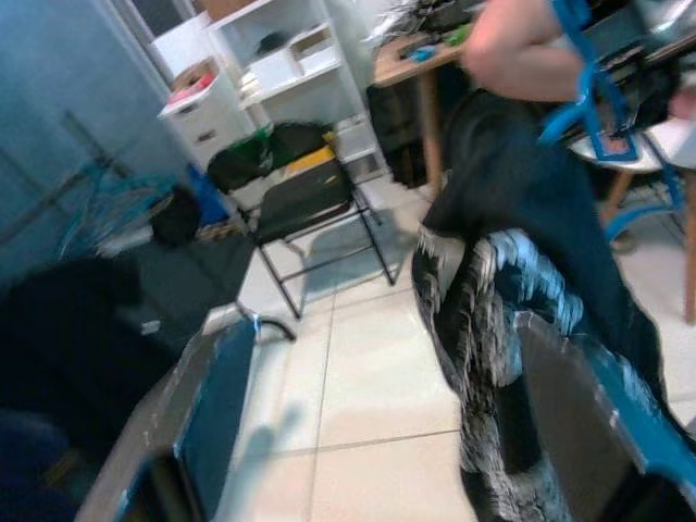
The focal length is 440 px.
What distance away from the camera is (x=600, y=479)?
0.073 m

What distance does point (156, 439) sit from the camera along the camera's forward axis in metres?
0.068

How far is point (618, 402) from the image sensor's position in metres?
0.072

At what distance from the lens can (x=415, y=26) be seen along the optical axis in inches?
51.48

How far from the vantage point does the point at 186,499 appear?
0.222ft

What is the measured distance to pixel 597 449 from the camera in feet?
0.244

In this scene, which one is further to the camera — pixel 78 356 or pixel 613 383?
pixel 78 356

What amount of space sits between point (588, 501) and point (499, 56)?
3.182ft

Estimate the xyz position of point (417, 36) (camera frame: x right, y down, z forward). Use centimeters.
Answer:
(19.2, -65.2, 128.5)

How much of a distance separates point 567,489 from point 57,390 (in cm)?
102.4

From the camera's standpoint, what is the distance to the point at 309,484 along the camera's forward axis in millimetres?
1086

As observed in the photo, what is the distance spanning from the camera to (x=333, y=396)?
1257 millimetres

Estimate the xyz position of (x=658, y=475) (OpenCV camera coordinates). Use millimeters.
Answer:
(44, 31, 63)

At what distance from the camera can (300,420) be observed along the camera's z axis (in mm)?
1241

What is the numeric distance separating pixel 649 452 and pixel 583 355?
0.021 metres

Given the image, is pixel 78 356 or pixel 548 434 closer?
pixel 548 434

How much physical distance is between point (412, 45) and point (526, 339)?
128.7cm

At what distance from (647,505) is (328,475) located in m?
1.133

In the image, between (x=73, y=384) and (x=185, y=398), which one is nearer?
(x=185, y=398)

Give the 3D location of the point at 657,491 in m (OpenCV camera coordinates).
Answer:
(0.044, 0.033, 0.063)
